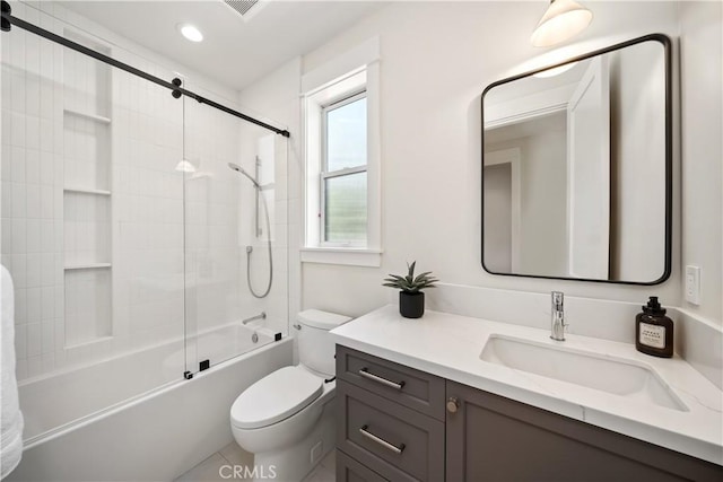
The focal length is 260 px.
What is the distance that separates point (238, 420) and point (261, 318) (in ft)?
3.35

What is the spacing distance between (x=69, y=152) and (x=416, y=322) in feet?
7.44

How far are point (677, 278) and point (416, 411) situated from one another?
981 millimetres

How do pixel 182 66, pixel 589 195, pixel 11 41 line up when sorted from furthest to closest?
1. pixel 182 66
2. pixel 11 41
3. pixel 589 195

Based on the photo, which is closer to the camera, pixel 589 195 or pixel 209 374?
pixel 589 195

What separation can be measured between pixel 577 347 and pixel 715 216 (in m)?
0.53

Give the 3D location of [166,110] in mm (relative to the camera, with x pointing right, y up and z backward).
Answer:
(-1421, 956, -1911)

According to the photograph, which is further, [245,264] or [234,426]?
[245,264]

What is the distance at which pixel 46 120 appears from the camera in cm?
151

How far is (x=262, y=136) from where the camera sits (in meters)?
2.09

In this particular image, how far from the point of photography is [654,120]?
90 centimetres

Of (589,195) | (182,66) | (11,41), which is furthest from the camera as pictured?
(182,66)

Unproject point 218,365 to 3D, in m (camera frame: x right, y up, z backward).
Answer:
(-0.87, -0.76, -1.60)

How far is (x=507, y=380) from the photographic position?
713mm

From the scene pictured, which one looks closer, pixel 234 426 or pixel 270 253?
pixel 234 426

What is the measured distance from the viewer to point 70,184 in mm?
1600

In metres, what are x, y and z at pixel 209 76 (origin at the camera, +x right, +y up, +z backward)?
(-1.28, 1.39, -2.21)

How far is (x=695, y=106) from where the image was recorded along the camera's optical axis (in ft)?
2.62

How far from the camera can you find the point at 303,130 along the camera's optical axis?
1968mm

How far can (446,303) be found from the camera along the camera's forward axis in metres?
1.34

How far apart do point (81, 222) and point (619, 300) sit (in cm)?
282

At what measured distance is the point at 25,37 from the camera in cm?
140

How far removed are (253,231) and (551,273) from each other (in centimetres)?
197
